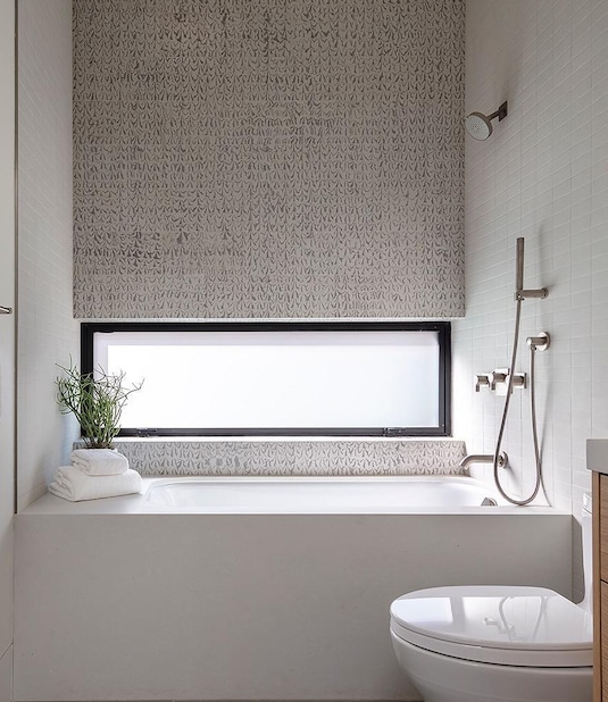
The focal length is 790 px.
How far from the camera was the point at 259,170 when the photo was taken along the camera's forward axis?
341 centimetres

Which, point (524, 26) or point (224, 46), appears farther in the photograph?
point (224, 46)

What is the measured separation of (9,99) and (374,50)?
5.35 feet

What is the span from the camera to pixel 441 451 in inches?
135

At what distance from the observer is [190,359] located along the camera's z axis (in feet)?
11.8

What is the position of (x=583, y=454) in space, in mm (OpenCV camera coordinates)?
(827, 308, 2314)

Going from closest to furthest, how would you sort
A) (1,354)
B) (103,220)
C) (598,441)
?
(598,441)
(1,354)
(103,220)

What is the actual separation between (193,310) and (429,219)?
3.60ft

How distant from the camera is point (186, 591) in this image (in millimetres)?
2528

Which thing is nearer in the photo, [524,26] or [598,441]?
[598,441]

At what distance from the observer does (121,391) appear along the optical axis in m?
3.55

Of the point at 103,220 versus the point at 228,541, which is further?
the point at 103,220

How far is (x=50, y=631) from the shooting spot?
8.30 feet

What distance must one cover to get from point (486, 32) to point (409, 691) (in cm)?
249

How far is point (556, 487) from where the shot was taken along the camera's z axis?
2.54 meters

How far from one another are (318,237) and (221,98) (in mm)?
739

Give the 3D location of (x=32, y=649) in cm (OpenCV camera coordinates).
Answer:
(-86, 95, 253)

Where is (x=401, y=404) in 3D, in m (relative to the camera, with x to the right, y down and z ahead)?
(0.45, 0.25, 3.61)

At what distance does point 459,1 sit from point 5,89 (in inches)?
79.4

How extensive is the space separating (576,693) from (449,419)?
192 cm

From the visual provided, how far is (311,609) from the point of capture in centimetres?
253

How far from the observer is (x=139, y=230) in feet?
11.2

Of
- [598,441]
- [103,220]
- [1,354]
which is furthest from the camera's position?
[103,220]
